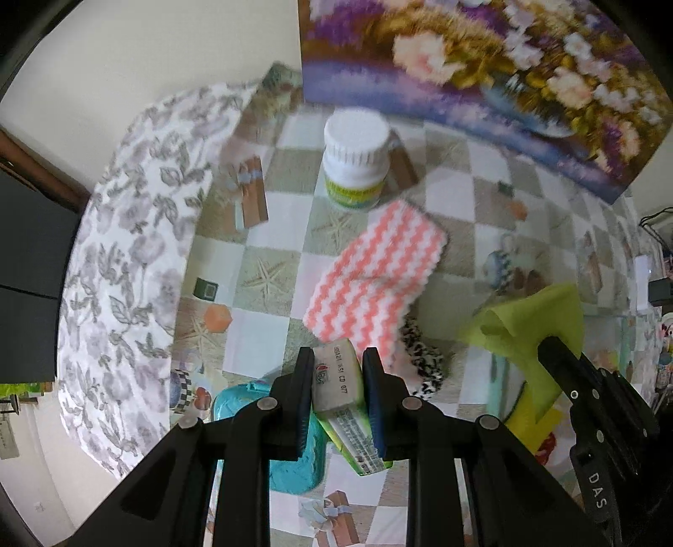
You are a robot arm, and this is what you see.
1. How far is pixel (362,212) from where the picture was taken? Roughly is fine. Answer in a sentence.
The picture puts pixel (362,212) at a depth of 10 inches.
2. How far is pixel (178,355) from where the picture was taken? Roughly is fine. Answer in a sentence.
The picture puts pixel (178,355) at a depth of 9 inches.
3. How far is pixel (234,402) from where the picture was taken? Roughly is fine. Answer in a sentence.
The picture puts pixel (234,402) at a depth of 6 inches.
